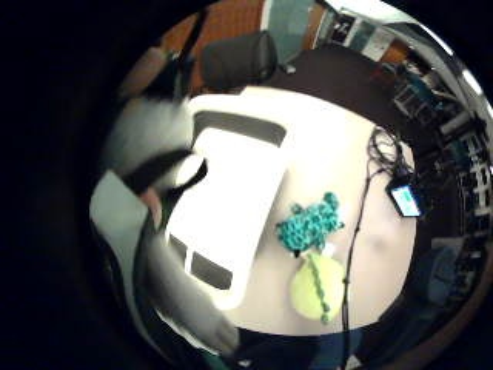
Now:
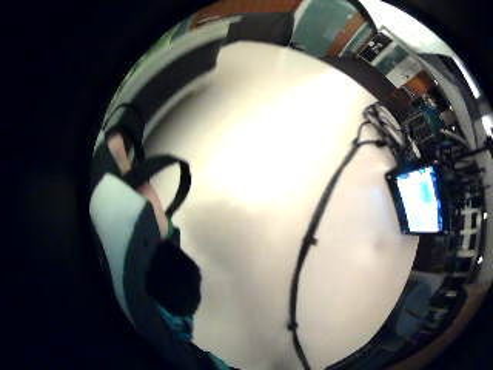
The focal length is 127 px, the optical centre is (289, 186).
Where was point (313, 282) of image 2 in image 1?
[359, 255]
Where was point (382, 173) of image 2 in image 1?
[384, 188]
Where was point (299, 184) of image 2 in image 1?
[345, 212]
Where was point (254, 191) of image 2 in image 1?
hidden
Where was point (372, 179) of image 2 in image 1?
[378, 196]
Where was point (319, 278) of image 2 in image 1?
[361, 252]
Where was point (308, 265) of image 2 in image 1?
[356, 248]
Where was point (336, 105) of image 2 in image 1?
[352, 150]
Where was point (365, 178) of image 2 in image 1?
[374, 197]
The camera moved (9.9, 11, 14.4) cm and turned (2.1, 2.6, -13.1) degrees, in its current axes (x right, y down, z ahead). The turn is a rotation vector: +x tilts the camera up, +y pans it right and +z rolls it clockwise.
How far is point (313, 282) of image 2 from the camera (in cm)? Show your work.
Match in image 1: (359, 255)
Lens distortion: too large to triangulate
Depth ≈ 13.4 cm
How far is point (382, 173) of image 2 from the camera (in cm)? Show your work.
Match in image 1: (384, 188)
Lens distortion: too large to triangulate
Depth ≈ 18.3 cm
